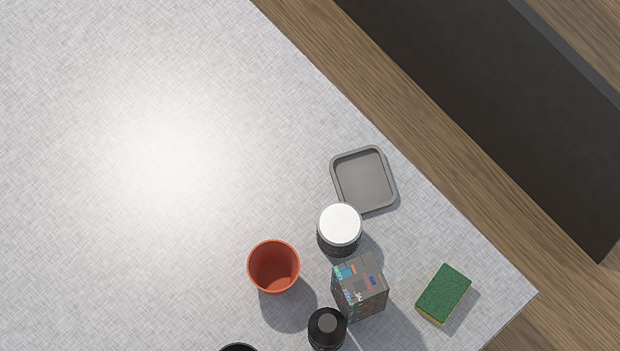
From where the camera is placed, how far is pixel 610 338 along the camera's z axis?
4.08 meters

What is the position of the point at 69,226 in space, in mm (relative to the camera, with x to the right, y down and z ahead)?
(-399, 84, 3391)

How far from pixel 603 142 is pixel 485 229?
0.68 metres

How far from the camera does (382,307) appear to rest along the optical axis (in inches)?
130.85

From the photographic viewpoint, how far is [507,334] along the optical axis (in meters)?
4.08

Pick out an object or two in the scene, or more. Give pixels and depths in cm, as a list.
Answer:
- cup (273,266): 337.3 cm
- bottle (327,329): 322.7 cm

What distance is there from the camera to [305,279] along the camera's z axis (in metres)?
3.37

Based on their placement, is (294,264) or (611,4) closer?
(294,264)

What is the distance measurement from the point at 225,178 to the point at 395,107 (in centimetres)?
85.1

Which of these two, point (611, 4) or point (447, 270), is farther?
point (611, 4)

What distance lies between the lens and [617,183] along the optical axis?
3.60 m

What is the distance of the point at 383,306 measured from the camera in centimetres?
331.9

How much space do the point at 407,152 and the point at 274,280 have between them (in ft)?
2.85

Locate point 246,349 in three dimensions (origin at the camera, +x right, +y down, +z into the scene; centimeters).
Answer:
(-10.1, 27.8, 326.5)

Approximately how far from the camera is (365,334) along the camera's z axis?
335.3 centimetres

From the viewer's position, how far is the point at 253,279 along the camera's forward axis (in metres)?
3.29

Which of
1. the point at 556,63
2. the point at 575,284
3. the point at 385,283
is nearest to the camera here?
the point at 385,283

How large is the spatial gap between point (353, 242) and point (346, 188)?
15.1cm
